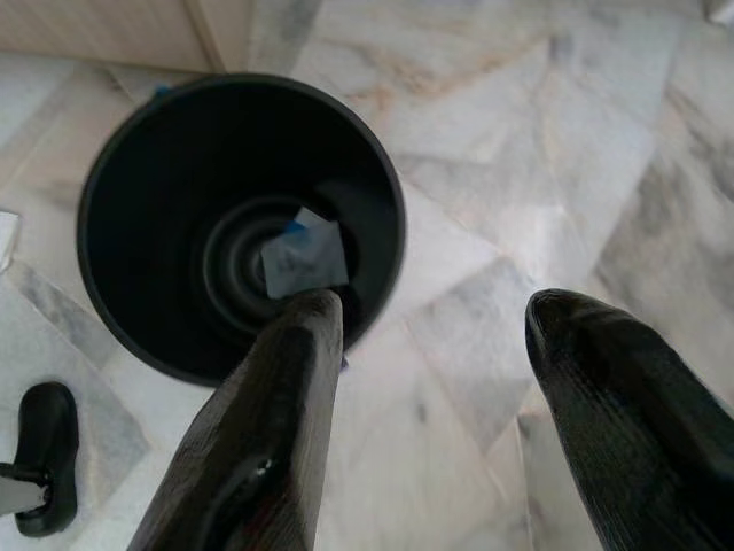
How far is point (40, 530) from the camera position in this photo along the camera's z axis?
1.951 ft

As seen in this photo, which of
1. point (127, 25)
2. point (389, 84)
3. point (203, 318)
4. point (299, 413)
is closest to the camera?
point (299, 413)

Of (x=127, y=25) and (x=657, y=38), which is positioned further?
(x=657, y=38)

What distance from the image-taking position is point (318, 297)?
90mm

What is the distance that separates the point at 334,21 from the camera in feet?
2.423

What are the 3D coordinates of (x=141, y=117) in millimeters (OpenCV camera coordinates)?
(-192, -132, 406)

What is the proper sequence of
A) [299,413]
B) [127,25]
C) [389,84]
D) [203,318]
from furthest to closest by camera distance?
[389,84] → [203,318] → [127,25] → [299,413]

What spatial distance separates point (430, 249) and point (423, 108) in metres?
0.226

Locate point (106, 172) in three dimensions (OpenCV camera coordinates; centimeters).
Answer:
(-22.3, -8.4, 40.5)

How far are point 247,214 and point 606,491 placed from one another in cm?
64.9

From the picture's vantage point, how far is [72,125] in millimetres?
689

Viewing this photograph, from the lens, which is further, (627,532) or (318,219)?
(318,219)

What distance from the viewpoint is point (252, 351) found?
7.1 cm

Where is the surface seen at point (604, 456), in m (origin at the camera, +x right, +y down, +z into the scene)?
(0.037, 0.028, 0.070)

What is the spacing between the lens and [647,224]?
0.744 m

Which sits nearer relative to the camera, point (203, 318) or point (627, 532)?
point (627, 532)

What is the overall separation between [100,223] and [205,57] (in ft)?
0.928

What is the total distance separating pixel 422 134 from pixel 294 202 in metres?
0.231

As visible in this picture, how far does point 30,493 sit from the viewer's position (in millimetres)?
560

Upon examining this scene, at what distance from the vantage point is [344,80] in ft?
2.394

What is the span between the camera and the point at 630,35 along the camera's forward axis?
30.87 inches

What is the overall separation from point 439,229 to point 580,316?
0.645 metres

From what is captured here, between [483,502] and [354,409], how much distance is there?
23.5 cm
